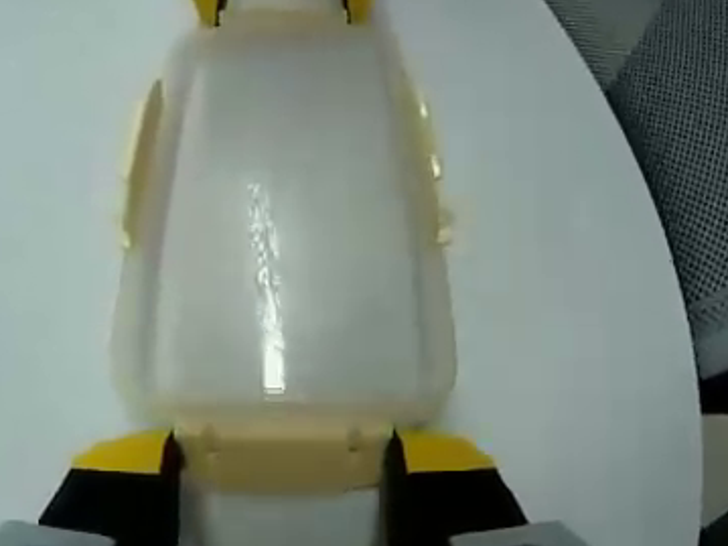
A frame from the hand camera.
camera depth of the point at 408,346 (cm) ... 14.5
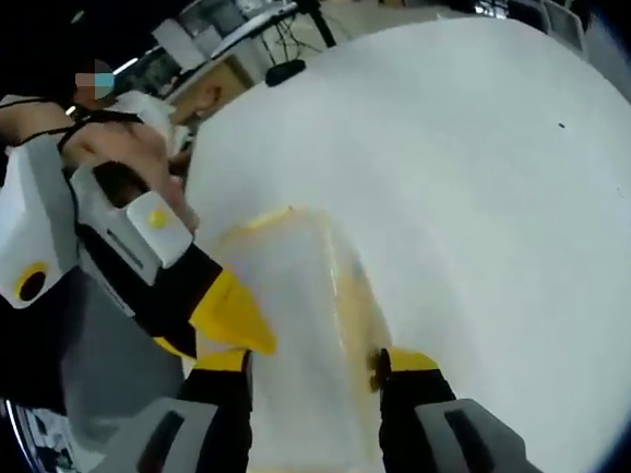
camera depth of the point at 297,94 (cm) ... 37.2
